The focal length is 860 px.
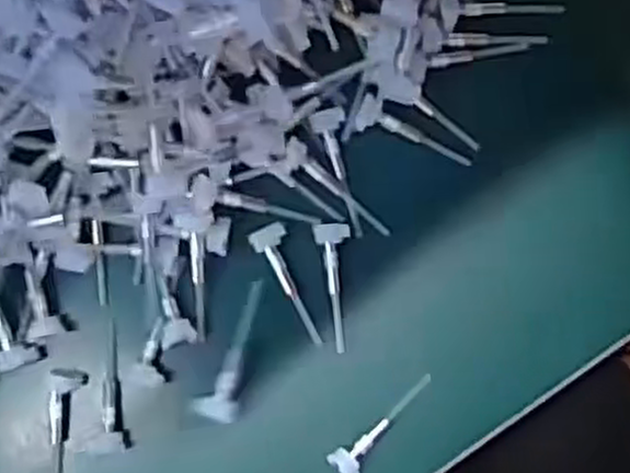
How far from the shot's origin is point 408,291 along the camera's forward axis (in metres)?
0.454

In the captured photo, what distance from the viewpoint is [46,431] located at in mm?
430

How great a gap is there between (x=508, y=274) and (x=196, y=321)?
0.164 m

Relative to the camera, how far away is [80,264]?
432mm

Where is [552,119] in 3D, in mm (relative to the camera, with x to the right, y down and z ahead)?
(123, -60, 446)

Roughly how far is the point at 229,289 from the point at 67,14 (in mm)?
150

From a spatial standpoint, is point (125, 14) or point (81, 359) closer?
point (125, 14)

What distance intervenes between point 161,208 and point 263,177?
53mm

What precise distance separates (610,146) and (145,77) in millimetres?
232

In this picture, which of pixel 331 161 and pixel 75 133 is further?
pixel 331 161

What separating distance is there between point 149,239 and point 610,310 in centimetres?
23.4

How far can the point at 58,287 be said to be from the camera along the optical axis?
43.8 cm

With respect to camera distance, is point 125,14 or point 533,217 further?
point 533,217

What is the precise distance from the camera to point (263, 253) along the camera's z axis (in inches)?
17.07

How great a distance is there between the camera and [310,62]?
0.440m

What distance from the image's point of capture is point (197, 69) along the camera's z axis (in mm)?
418

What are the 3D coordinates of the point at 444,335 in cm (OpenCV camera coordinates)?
(6.8, 5.2, 45.1)

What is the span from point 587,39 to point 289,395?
0.237 metres

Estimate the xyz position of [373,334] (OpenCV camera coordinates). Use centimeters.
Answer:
(3.0, 5.1, 44.8)

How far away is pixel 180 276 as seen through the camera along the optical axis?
0.433 metres

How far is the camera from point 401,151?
1.496ft
